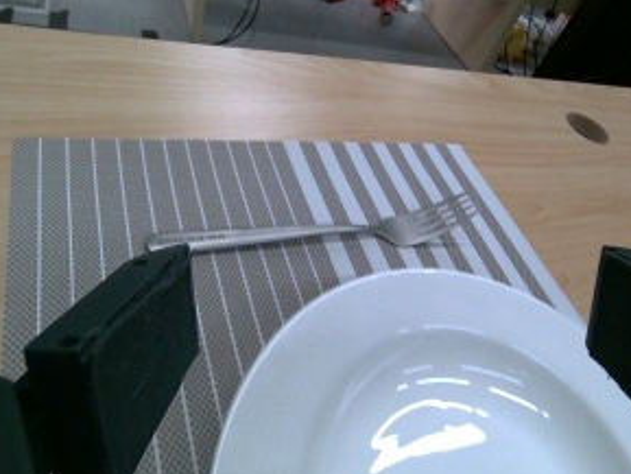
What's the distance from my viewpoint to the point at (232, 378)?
21.0 cm
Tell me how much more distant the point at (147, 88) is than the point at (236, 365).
11.2 cm
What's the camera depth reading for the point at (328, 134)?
34.4 cm
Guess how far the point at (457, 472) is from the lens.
19.7 cm
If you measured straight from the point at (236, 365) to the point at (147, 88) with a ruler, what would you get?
20.7 cm
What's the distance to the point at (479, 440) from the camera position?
20.8 cm
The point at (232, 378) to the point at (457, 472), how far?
10.5 cm
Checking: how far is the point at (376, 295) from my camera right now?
21.2 cm
